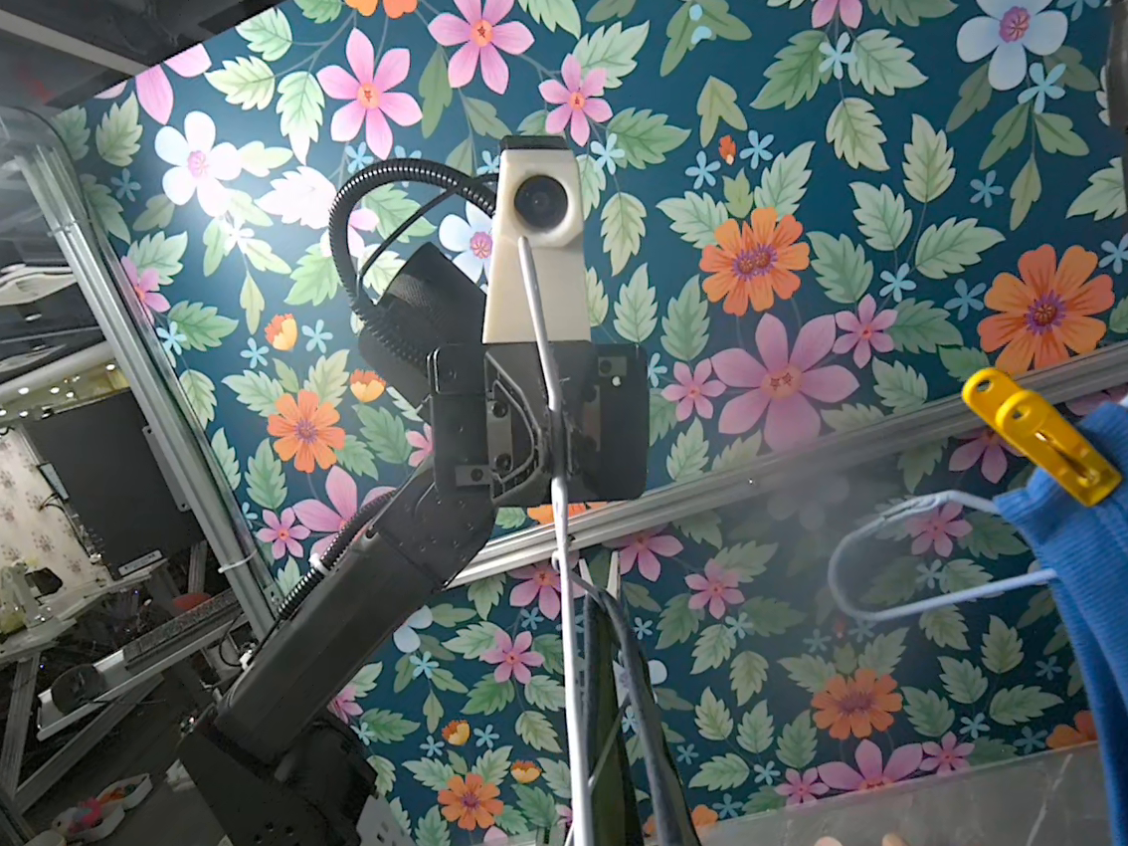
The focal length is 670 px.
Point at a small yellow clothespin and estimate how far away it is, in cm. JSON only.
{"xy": [1013, 411], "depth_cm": 19.0}
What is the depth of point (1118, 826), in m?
0.250
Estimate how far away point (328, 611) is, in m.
0.422
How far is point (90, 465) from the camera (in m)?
0.845
